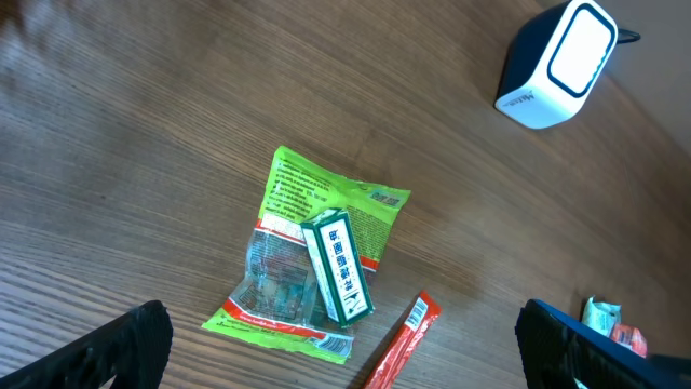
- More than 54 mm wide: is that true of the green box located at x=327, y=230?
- no
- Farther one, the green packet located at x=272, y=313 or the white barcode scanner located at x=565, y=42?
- Probably the white barcode scanner.
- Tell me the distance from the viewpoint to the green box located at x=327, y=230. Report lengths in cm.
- 28.4 cm or so.
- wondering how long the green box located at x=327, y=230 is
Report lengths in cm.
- My estimate is 9.6 cm.
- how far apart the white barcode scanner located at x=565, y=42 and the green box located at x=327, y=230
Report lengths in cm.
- Straight line: 32.7 cm.
